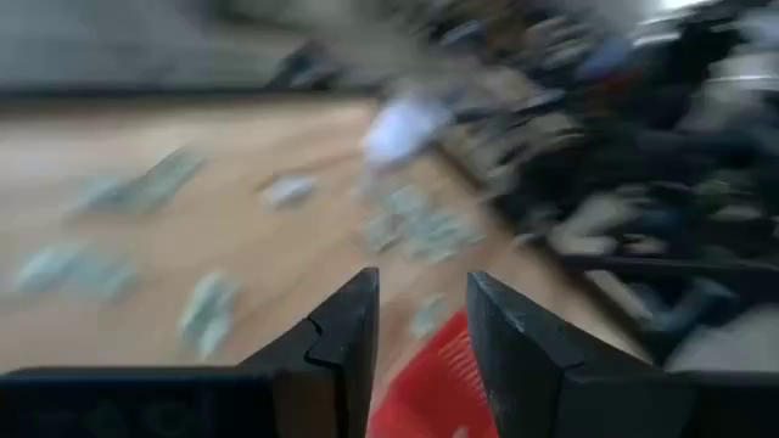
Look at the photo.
how far left or right do the fingers have to go to be in line with the basket seen at (440, 377)
Give it in centimetres. Roughly is fine. Count left as positive.
=> -3
up or down, end-effector frame, gripper line to the basket seen at (440, 377), how far
Give it in centimetres. Roughly is fine. Count up as positive.
=> -19
How far away along the pointing direction is the basket seen at (440, 377) from the gripper fingertips in centimetres? Roughly is fine.
=> 19
